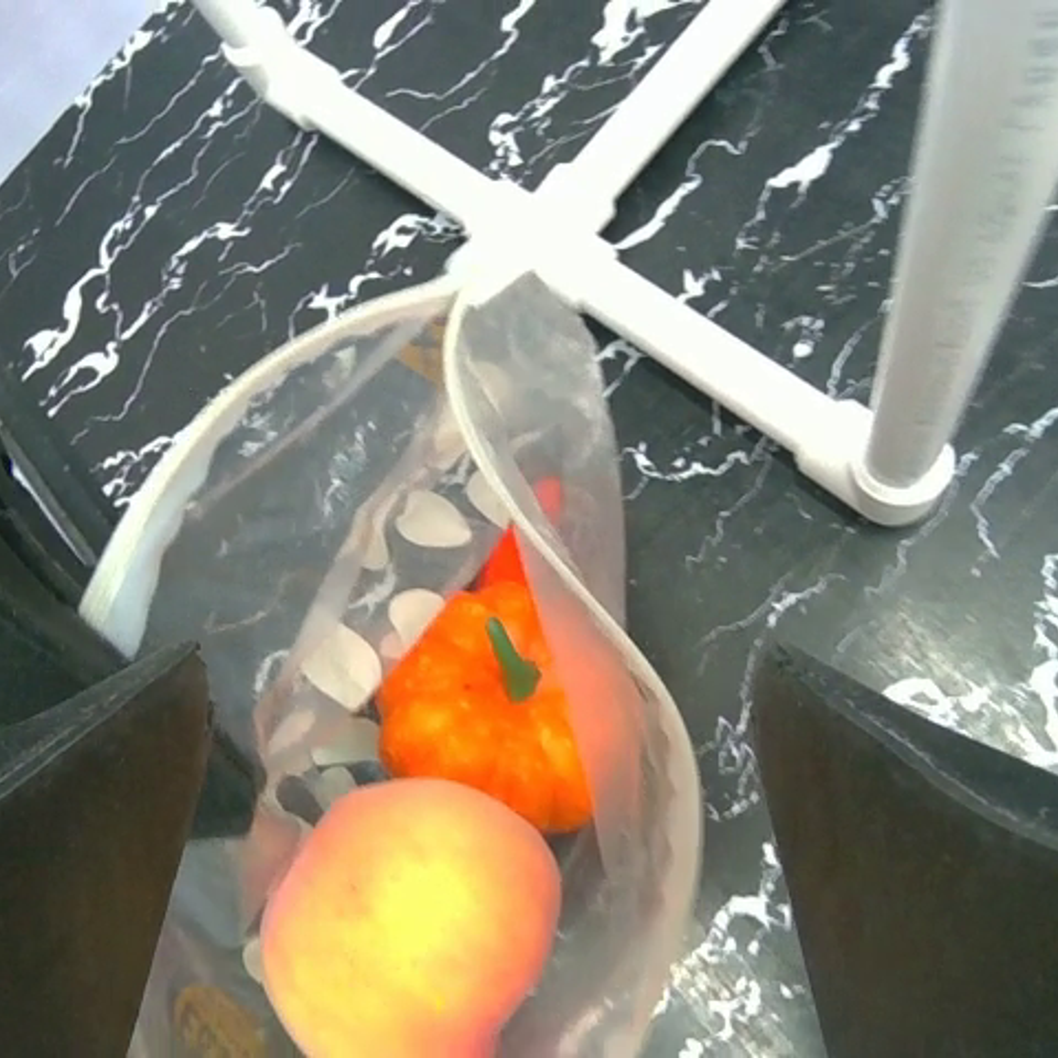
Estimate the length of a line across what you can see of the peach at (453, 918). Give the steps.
True span ≈ 6.9 cm
Endpoints: (265, 918), (556, 918)
Span in the image = 556 - 265 = 291 px
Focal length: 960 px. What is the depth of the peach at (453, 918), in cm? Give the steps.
Depth = focal length * true span / span in the image = 960 * 6.9 / 291 = 22.8 cm
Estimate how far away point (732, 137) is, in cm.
43.2
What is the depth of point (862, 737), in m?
0.104
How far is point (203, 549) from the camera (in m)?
0.181
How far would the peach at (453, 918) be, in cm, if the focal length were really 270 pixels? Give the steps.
Depth = focal length * true span / span in the image = 270 * 6.9 / 291 = 6.4 cm
